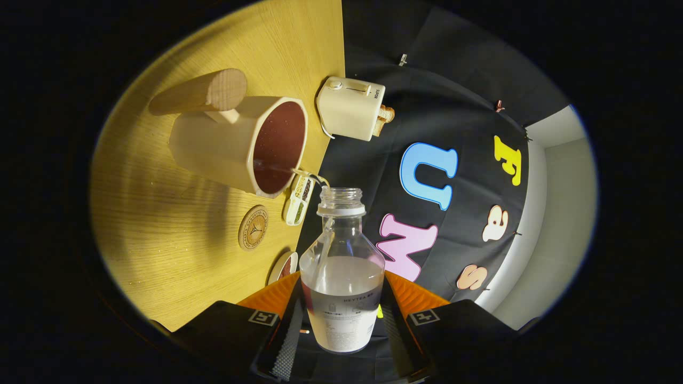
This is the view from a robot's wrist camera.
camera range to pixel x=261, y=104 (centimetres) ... 7.9
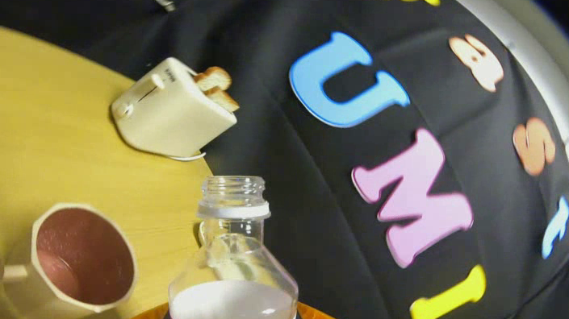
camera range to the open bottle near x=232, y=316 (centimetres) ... 8.6
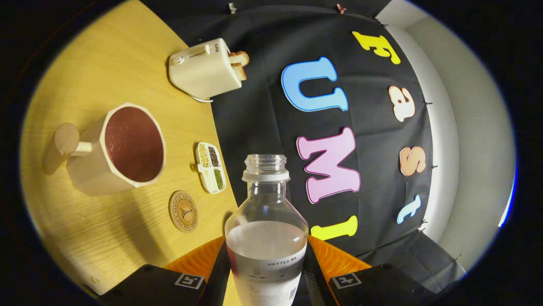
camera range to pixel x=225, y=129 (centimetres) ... 73.9
